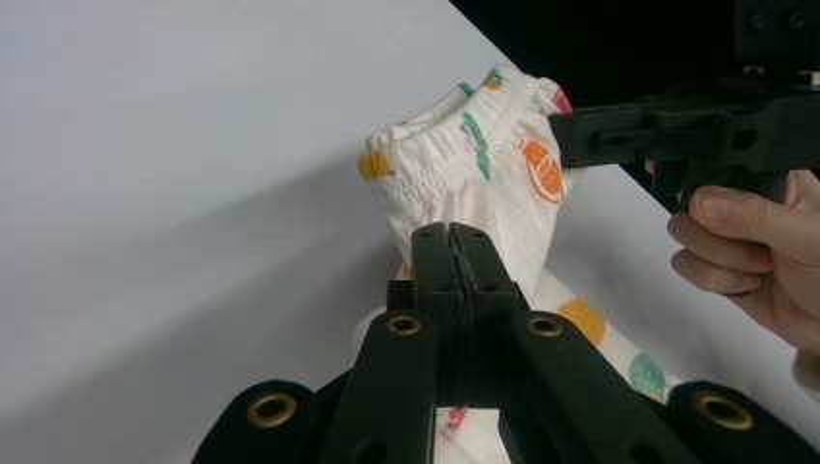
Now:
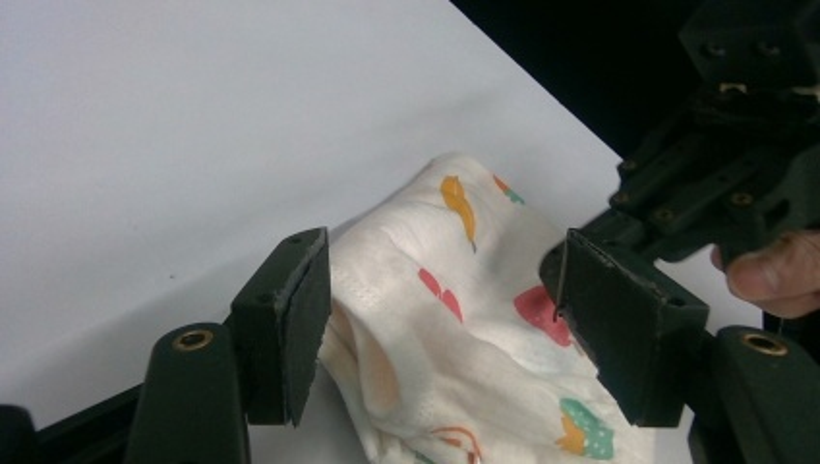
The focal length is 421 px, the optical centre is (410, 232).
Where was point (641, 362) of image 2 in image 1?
on the gripper
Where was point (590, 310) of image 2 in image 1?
on the gripper
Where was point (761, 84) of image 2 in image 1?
moved
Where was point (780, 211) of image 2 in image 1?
moved
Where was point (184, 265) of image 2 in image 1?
hidden
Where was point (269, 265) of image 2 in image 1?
on the gripper
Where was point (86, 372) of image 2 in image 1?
out of view
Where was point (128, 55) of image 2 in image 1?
[226, 177]
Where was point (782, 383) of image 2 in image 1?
on the gripper
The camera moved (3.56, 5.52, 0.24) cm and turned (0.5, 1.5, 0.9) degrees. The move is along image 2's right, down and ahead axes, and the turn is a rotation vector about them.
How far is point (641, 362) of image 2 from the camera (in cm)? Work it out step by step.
Match in image 1: it moves with the camera, so can't triangulate
Depth ≈ 7.5 cm
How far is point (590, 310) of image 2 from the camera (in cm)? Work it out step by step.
Match in image 1: it moves with the camera, so can't triangulate
Depth ≈ 9.3 cm
